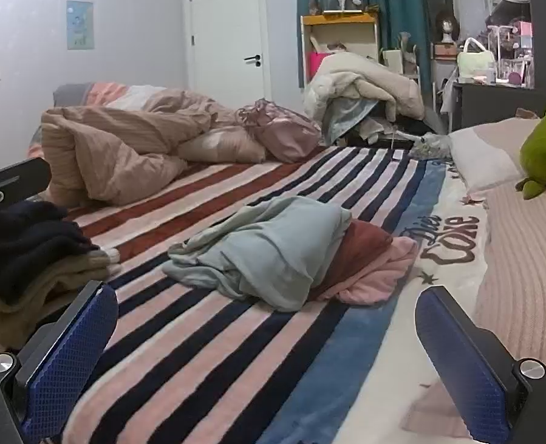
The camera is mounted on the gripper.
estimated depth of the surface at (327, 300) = 0.536m.
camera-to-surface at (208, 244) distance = 0.624m.
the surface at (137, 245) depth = 0.726m.
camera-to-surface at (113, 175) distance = 0.908m.
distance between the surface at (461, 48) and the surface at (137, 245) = 2.924m.
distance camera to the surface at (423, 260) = 0.620m.
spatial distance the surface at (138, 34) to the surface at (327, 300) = 3.372m.
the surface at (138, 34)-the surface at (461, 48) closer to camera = The surface at (461, 48).
